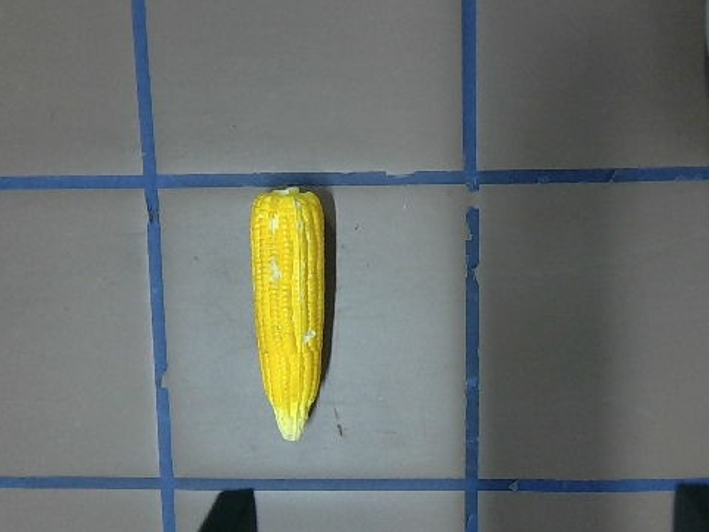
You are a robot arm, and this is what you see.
**In the direction the gripper is pointing, how far off is the corn @ (289, 214)?**
about 30.9 cm

**What translation, sideways and vertical only, points the jaws at the corn @ (289, 214)?**
9.4 cm left, then 5.2 cm up

